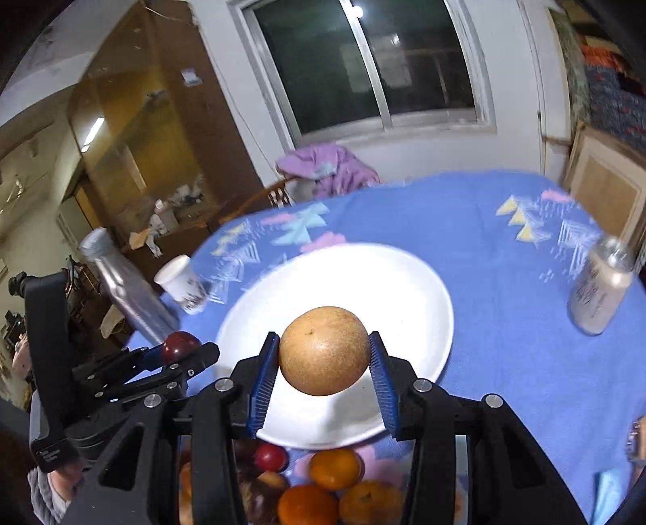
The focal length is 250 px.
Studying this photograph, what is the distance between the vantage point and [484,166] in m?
1.015

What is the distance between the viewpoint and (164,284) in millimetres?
340

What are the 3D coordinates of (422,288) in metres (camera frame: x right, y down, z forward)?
(0.103, 0.014, 0.247)

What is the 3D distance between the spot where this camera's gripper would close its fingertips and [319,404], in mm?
110

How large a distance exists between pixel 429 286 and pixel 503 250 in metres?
0.147

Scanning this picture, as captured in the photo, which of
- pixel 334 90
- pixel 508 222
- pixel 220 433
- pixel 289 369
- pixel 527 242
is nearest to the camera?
pixel 220 433

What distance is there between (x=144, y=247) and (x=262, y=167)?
88.1cm

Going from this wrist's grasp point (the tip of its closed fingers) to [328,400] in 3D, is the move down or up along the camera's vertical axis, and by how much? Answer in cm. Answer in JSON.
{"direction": "down", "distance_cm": 7.7}

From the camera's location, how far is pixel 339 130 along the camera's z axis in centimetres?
124.4

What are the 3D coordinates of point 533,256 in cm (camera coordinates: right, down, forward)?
(27.9, -2.6, 24.5)

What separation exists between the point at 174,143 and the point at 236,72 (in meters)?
0.523

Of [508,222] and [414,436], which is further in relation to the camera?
[508,222]

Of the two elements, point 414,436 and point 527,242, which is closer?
point 414,436

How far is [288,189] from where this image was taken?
4.332ft

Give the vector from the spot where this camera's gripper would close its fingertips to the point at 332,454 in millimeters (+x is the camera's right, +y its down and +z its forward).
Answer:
(5, 92, 16)

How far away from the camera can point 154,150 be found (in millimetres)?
1040

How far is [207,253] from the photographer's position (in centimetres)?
55.0

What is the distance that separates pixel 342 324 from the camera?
0.355ft

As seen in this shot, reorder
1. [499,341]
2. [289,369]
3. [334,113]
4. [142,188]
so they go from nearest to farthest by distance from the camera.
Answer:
[289,369] < [499,341] < [334,113] < [142,188]

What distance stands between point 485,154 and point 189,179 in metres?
1.642

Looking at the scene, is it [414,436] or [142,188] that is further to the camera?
[142,188]

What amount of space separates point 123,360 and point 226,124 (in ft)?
4.462

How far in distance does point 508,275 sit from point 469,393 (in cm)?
16.1

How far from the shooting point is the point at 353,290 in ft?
0.998

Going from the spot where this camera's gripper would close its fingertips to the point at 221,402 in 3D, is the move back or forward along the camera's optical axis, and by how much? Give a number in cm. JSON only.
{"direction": "back", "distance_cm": 6.4}

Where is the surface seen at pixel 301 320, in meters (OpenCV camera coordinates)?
(-0.011, 0.021, 0.115)

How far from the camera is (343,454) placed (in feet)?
0.475
